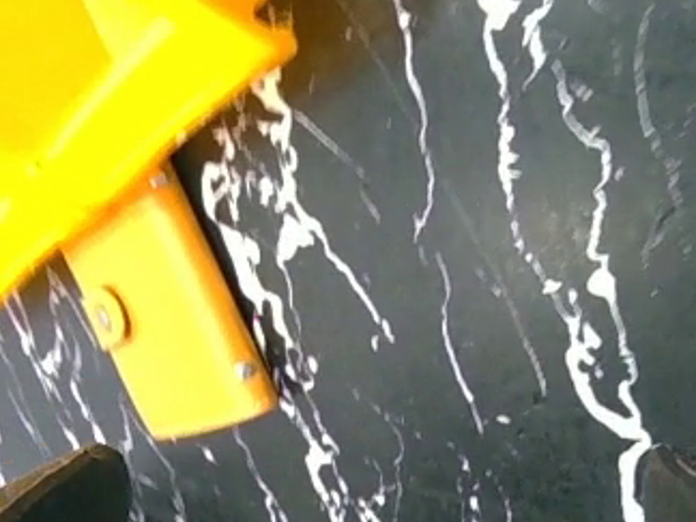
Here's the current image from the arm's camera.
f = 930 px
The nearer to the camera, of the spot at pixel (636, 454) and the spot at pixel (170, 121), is the spot at pixel (636, 454).
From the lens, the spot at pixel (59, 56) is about 0.315 m away.
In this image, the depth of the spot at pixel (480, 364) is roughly 0.259 m.
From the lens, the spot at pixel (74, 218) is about 0.329 m away.
